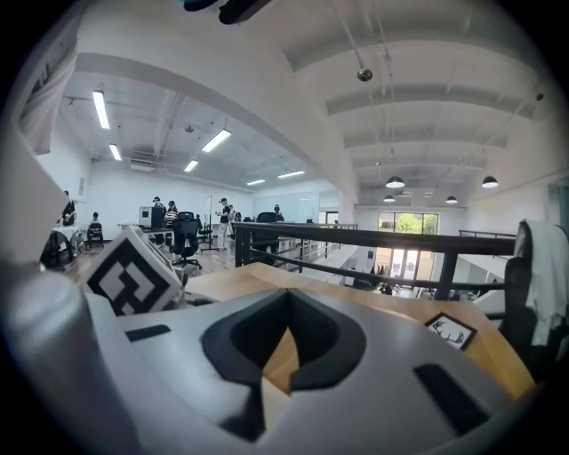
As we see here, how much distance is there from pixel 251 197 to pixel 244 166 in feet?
5.242

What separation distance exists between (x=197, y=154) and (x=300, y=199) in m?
4.497

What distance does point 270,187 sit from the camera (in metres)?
5.736

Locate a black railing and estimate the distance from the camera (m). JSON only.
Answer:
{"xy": [374, 237], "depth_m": 0.589}

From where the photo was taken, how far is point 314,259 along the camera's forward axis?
2916 mm

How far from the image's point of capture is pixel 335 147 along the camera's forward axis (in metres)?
3.122

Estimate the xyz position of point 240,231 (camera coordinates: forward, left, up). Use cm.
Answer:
(125.0, 45.6, -7.7)

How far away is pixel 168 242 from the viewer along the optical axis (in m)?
2.633

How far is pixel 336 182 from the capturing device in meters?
3.403

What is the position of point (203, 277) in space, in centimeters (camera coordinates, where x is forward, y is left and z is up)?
(57.5, 42.0, -27.0)

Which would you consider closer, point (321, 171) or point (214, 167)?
point (321, 171)

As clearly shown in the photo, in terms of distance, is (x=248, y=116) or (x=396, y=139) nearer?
(x=248, y=116)

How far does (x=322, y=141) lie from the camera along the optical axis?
8.244 ft

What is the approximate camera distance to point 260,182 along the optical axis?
5978mm

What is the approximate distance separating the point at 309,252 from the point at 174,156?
6231 millimetres

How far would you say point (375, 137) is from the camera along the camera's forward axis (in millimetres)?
3169

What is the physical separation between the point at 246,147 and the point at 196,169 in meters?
2.578

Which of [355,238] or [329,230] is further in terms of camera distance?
[329,230]
